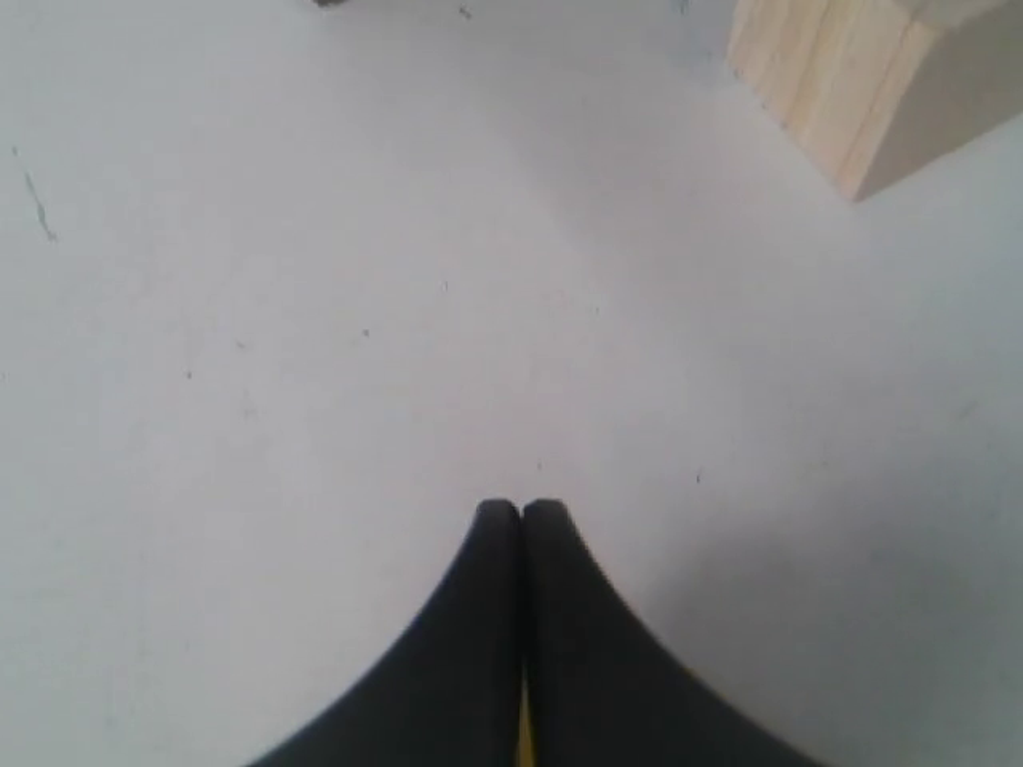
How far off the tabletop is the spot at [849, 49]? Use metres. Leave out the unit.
0.041

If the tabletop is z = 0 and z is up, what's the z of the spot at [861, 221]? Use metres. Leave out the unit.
0.000

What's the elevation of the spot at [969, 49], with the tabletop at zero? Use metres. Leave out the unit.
0.048

